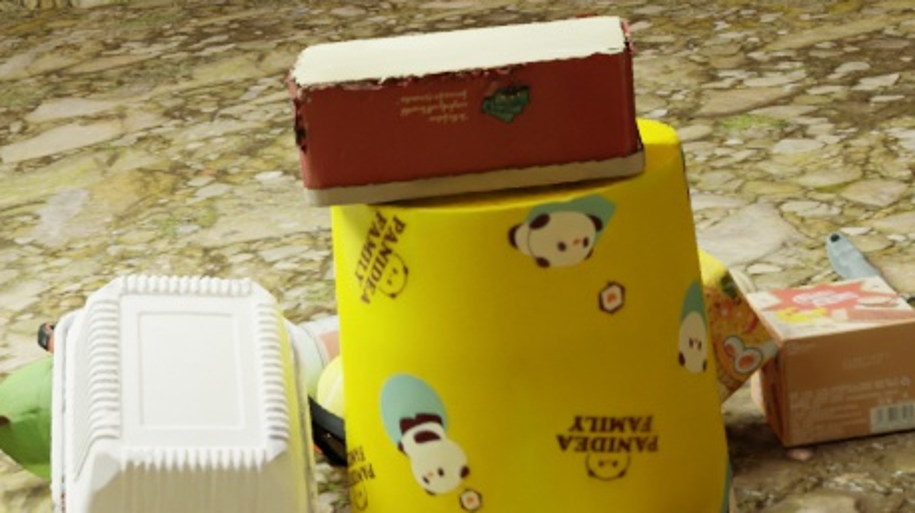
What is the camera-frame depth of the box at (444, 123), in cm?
89.9
